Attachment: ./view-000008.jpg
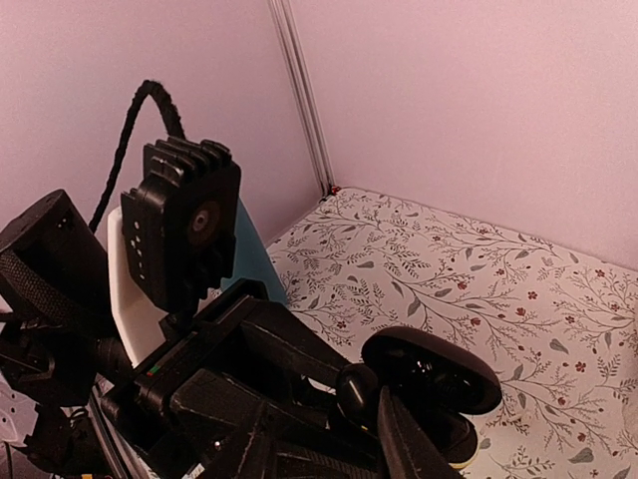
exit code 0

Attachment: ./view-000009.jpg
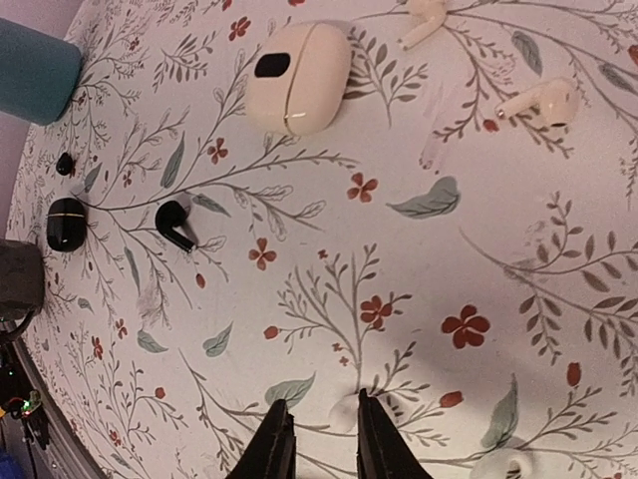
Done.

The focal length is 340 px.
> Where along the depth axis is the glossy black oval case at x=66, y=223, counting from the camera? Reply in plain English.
Along the camera's viewing axis, the glossy black oval case at x=66, y=223 is 21.5 centimetres out.
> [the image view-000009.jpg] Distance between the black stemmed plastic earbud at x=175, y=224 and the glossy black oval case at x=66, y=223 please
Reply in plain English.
The Euclidean distance from the black stemmed plastic earbud at x=175, y=224 to the glossy black oval case at x=66, y=223 measures 12.7 centimetres.
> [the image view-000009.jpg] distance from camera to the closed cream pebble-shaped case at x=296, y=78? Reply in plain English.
The closed cream pebble-shaped case at x=296, y=78 is at a depth of 12.5 centimetres.
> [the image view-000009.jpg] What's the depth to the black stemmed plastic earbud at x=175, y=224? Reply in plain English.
The depth of the black stemmed plastic earbud at x=175, y=224 is 17.4 centimetres.
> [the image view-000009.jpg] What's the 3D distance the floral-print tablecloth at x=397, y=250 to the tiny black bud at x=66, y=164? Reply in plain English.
The real-world distance between the floral-print tablecloth at x=397, y=250 and the tiny black bud at x=66, y=164 is approximately 29.7 centimetres.
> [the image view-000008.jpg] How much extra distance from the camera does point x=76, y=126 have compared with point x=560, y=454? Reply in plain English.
Relative to point x=560, y=454, point x=76, y=126 is further back by 16.6 centimetres.
